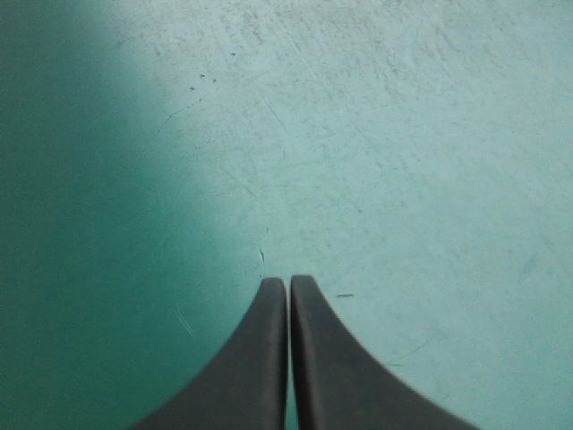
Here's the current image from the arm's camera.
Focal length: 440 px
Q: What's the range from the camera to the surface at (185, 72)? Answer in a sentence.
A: The surface at (185, 72) appears at a camera distance of 12.7 inches.
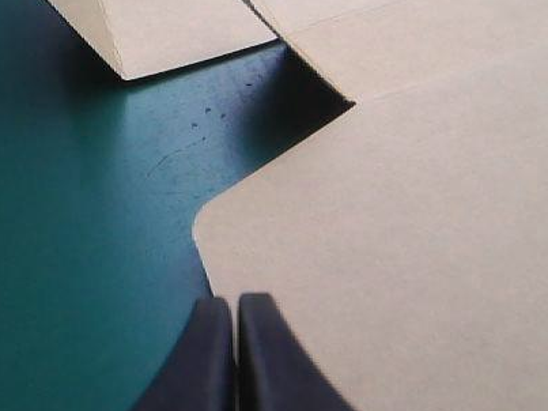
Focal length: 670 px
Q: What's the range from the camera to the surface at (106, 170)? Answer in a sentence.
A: The surface at (106, 170) appears at a camera distance of 13.8 inches.
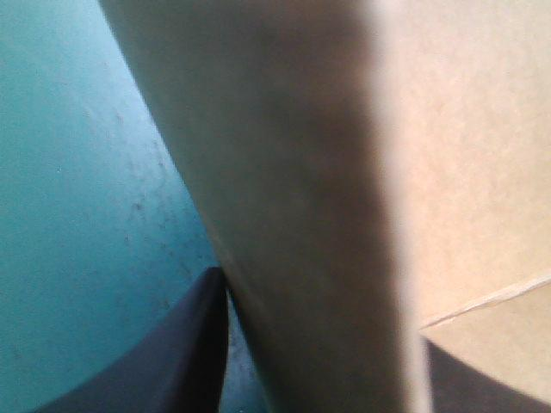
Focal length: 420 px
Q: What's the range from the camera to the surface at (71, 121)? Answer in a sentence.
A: The surface at (71, 121) appears at a camera distance of 9.4 inches.
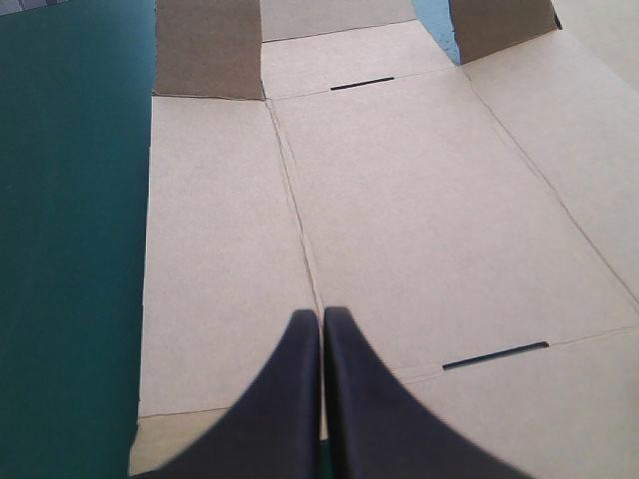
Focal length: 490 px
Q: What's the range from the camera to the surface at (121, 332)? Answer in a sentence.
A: The surface at (121, 332) appears at a camera distance of 11.6 inches.
